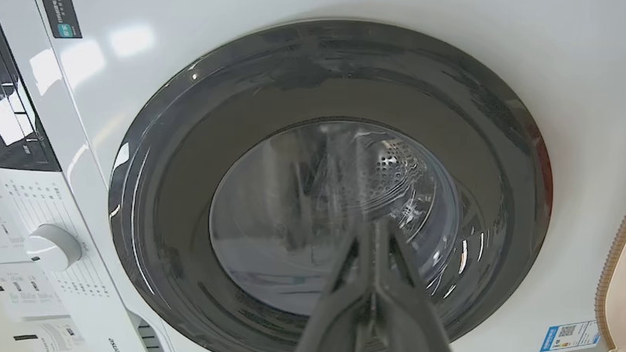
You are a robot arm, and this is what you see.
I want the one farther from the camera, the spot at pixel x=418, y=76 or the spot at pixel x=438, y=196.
The spot at pixel x=438, y=196.

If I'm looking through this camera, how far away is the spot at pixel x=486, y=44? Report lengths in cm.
37.1 centimeters.

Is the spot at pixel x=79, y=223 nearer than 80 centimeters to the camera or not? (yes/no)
Yes.

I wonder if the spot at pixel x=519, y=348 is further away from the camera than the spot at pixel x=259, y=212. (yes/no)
Yes.

